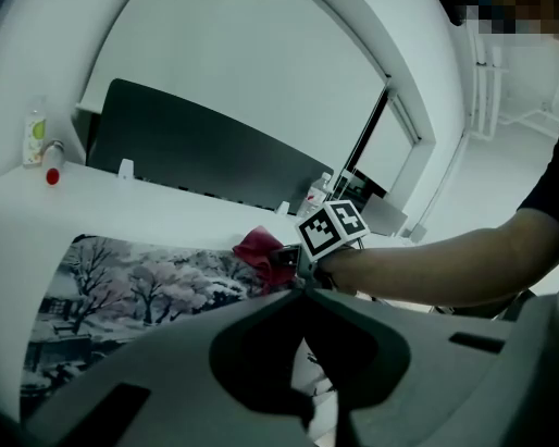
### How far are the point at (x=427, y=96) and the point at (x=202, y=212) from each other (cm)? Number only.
156.6

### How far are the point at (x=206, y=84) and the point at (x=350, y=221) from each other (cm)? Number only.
65.5

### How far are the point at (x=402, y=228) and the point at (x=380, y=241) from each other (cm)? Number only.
102.8

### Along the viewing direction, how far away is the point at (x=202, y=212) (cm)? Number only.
43.3

